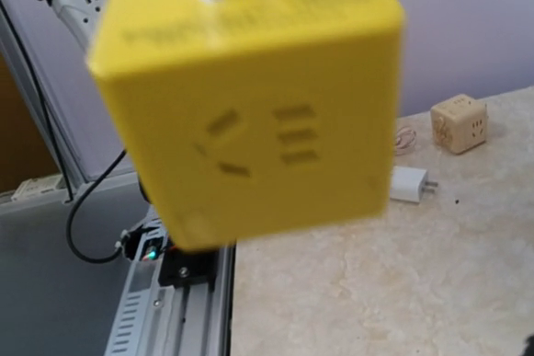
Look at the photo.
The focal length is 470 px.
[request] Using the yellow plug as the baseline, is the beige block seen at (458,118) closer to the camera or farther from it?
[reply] farther
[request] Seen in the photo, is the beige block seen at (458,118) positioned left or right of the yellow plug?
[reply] right
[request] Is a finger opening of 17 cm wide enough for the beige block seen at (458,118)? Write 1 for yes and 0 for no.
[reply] 1
